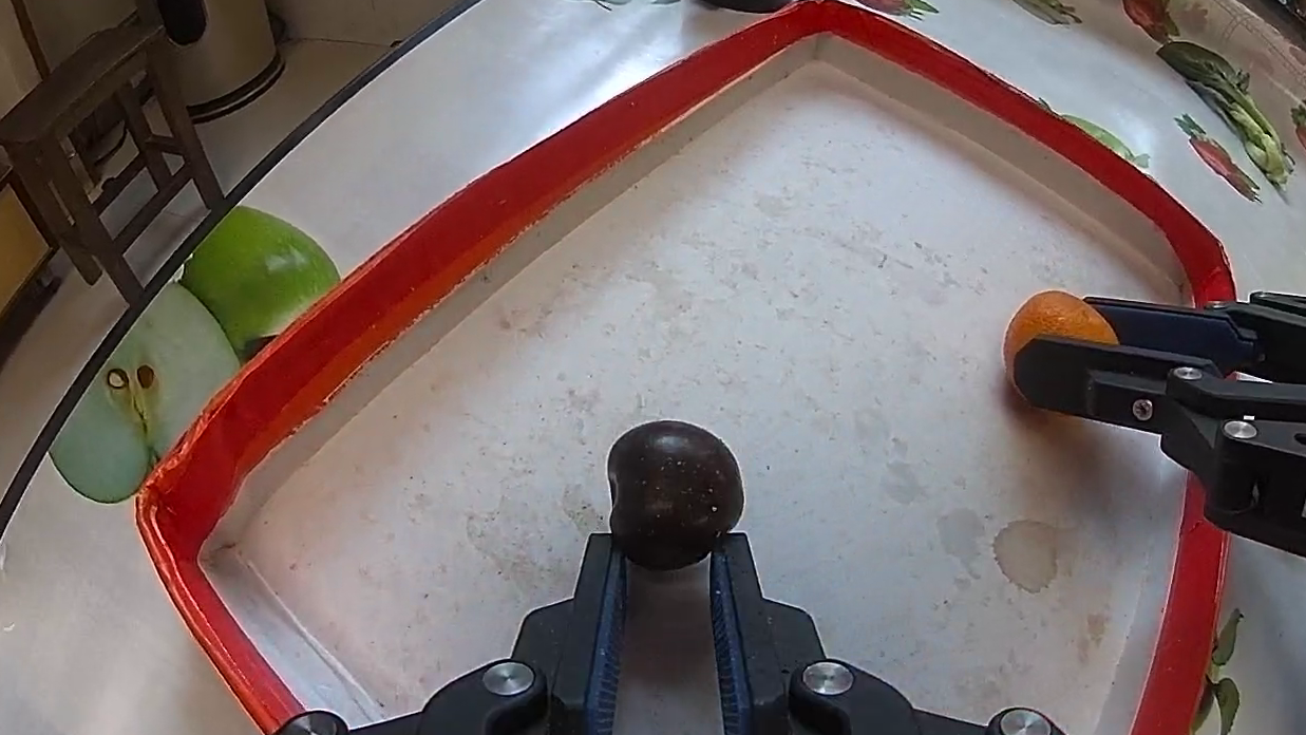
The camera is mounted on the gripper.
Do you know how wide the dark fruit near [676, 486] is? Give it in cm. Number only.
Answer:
2.4
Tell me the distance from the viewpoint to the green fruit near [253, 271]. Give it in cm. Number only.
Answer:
14.6
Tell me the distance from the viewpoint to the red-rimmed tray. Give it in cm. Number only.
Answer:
12.5
